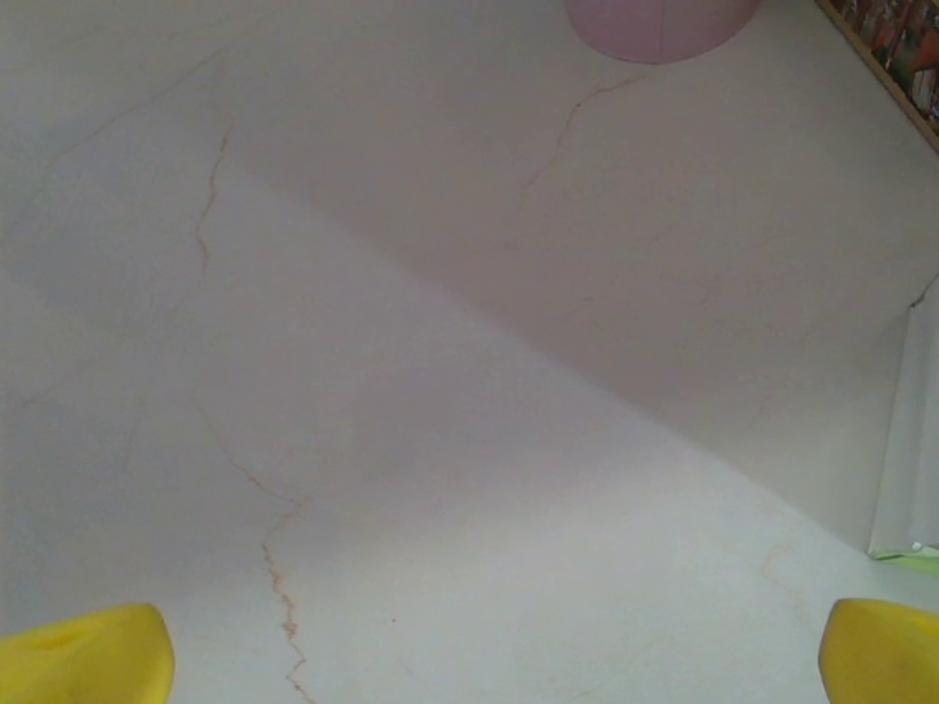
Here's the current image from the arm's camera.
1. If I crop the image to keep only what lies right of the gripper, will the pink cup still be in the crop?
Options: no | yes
yes
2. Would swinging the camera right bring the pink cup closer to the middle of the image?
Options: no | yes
yes
